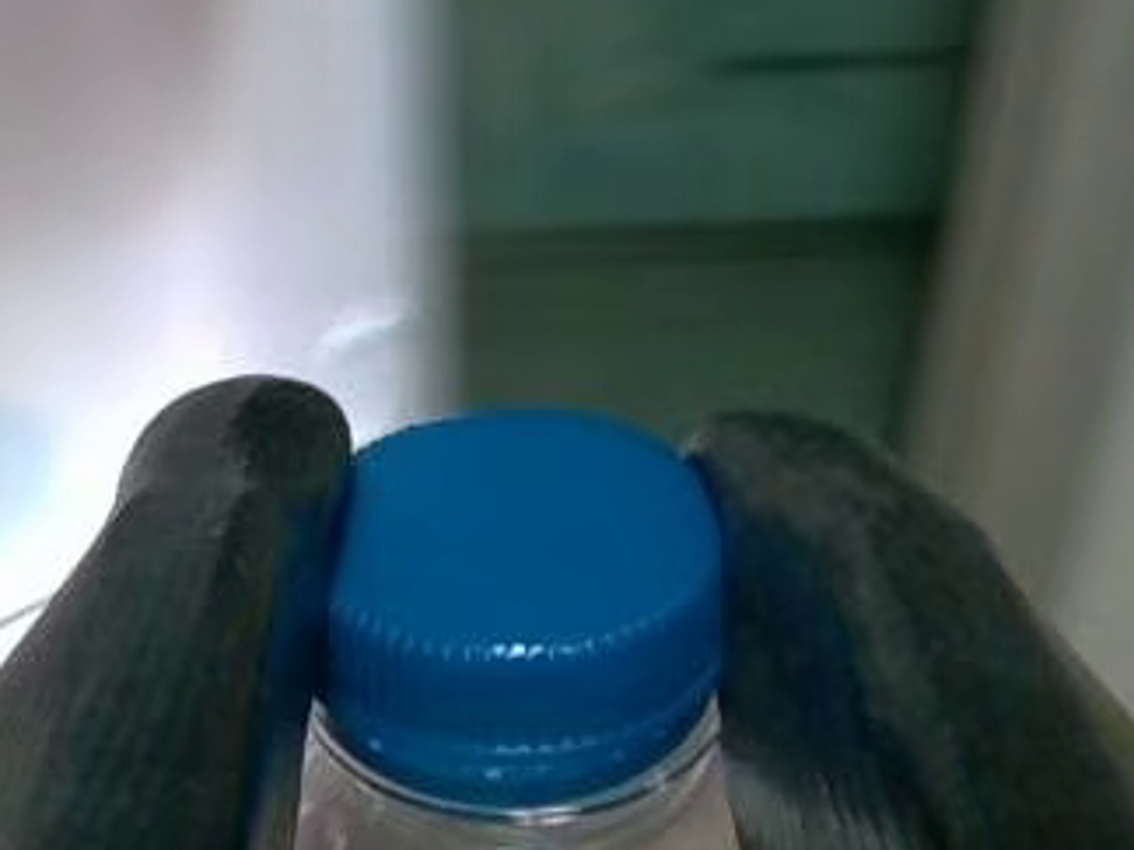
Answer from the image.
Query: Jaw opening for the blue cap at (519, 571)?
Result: 2.3 cm
